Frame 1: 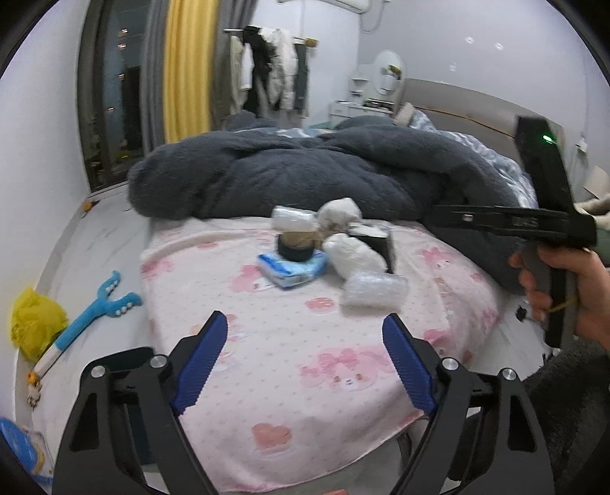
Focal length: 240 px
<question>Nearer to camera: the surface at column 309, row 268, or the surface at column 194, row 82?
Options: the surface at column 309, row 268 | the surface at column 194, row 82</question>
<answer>the surface at column 309, row 268</answer>
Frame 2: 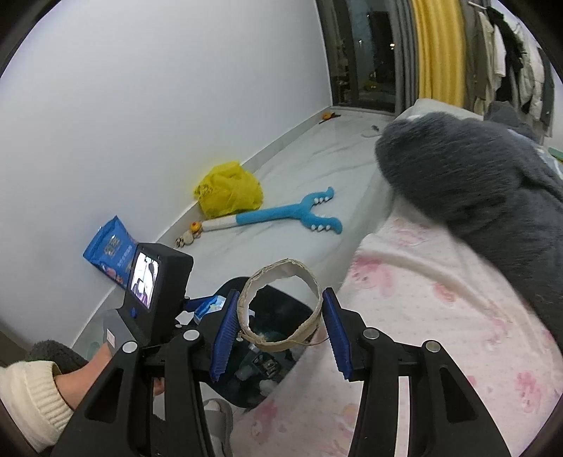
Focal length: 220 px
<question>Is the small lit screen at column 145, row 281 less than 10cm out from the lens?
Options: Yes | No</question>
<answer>No</answer>
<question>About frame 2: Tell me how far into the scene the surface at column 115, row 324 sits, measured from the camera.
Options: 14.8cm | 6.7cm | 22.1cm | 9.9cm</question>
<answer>14.8cm</answer>
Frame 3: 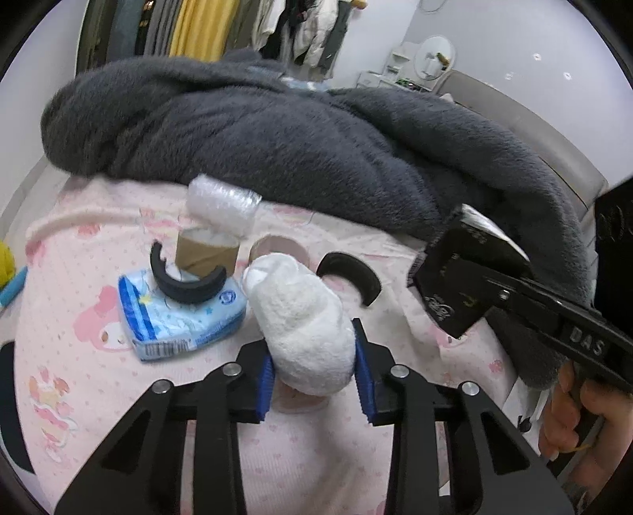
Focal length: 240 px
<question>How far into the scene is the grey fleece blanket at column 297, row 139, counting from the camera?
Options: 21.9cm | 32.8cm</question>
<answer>21.9cm</answer>
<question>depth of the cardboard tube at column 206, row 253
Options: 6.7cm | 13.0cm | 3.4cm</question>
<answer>13.0cm</answer>
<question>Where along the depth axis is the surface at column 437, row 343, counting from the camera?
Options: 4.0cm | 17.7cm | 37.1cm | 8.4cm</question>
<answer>17.7cm</answer>
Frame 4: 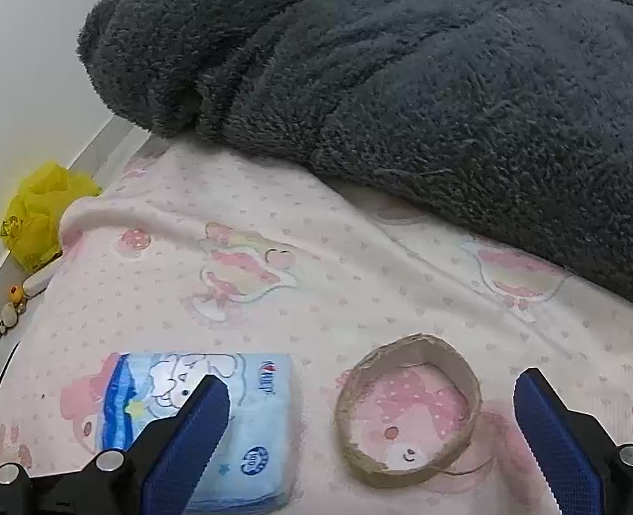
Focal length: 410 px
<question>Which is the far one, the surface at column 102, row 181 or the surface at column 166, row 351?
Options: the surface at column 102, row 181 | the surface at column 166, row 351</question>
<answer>the surface at column 102, row 181</answer>
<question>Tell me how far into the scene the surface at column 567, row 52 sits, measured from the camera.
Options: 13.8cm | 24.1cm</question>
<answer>13.8cm</answer>
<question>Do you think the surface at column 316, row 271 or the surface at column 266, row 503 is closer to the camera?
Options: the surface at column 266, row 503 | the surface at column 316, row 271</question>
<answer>the surface at column 266, row 503</answer>
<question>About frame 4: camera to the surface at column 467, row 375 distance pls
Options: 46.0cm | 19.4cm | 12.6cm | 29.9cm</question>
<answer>12.6cm</answer>
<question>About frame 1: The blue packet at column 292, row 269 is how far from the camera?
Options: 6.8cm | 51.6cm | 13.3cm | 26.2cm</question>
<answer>26.2cm</answer>
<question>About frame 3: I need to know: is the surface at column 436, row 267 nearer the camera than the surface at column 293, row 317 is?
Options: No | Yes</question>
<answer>No</answer>
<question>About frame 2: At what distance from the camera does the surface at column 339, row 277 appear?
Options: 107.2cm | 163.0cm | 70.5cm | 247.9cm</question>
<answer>70.5cm</answer>
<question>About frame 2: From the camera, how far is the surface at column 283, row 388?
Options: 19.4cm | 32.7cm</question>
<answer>19.4cm</answer>
